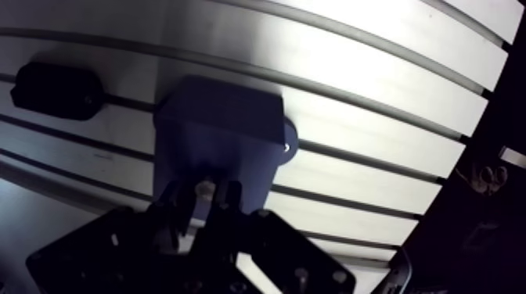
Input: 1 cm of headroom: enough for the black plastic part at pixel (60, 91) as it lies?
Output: No.
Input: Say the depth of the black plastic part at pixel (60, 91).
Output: 21.2 cm or so.
